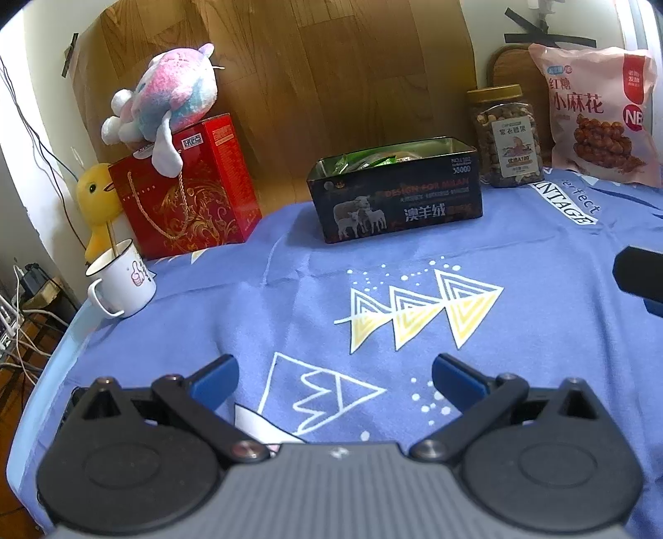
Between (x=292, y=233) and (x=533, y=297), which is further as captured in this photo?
(x=292, y=233)

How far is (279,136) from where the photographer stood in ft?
1.532

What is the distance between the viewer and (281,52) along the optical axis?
0.375 meters

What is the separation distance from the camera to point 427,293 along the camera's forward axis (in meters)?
0.258

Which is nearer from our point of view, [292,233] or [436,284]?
[436,284]

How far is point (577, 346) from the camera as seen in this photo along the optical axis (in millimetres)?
169

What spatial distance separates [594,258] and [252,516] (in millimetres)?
317

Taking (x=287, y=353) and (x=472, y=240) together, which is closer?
(x=287, y=353)

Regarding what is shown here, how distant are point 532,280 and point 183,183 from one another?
449 mm

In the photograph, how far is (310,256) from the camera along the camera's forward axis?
34.3 cm

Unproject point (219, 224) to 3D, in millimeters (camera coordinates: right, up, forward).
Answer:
(-178, 89, 432)

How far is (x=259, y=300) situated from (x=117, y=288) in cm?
21.5

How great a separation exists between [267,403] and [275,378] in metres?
0.023

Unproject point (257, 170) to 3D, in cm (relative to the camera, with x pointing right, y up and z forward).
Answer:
(-14.3, 19.8, 50.2)

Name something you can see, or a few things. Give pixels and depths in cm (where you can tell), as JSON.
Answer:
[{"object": "plush toy", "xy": [165, 103], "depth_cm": 30.4}, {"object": "black tin box", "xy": [398, 188], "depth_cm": 32.9}, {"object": "yellow duck", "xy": [97, 203], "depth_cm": 39.0}, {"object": "red gift box", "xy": [186, 190], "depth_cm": 39.8}, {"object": "pink snack bag", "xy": [596, 116]}, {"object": "floor", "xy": [10, 452]}]

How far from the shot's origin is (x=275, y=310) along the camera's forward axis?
28.9 centimetres

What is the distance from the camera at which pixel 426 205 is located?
0.338 m

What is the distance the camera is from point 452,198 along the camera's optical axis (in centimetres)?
33.0
